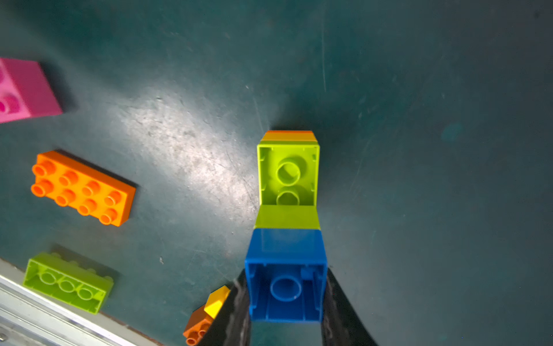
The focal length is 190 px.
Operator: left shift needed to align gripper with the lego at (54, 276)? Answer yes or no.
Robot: Yes.
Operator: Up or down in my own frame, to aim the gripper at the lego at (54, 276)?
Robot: Go down.
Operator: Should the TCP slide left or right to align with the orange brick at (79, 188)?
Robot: Hmm, left.
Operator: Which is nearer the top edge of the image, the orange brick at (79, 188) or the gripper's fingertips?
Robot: The orange brick at (79, 188) is nearer the top of the image than the gripper's fingertips.
